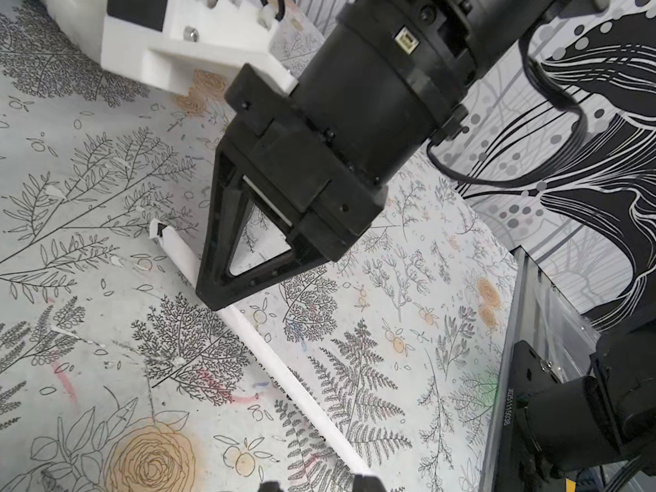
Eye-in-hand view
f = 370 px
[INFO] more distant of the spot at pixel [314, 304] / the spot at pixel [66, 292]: spot at pixel [314, 304]
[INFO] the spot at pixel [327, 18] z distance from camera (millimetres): 599
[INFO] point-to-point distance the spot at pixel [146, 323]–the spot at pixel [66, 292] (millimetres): 38
